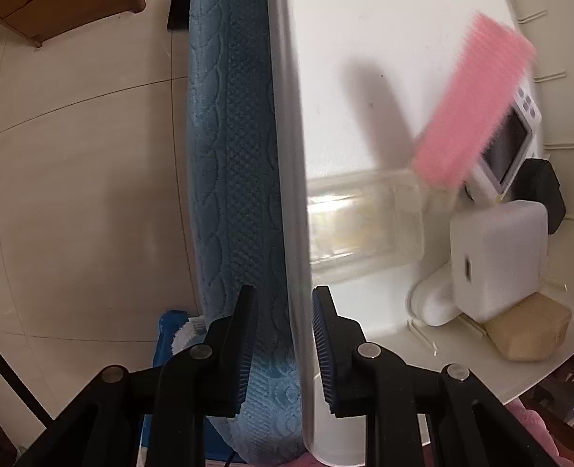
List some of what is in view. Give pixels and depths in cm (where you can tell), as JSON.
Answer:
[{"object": "white bin", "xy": [377, 20], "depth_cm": 13.4}, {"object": "pink roller", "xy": [472, 102]}]

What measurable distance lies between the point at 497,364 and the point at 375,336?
8.0cm

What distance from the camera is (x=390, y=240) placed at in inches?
6.16

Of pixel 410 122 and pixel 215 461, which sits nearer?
pixel 410 122

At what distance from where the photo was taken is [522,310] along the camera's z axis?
12.3cm

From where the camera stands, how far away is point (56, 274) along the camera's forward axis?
2.571ft

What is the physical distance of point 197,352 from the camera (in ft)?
0.254

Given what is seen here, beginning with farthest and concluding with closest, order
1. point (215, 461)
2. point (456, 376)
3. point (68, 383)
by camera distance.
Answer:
1. point (68, 383)
2. point (215, 461)
3. point (456, 376)

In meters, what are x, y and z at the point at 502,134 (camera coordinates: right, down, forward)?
(0.131, -0.058, 0.134)

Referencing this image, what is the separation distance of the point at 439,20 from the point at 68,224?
1.045 meters

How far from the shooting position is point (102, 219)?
0.785 m

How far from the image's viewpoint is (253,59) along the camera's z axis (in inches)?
5.36

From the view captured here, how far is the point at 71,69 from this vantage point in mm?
688

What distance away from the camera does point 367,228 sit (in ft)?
0.501

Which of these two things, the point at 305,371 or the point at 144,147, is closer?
the point at 305,371

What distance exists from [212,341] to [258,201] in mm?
83

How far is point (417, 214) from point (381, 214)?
0.082 ft

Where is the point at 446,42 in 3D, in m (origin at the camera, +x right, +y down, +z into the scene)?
(0.107, -0.125, 0.142)
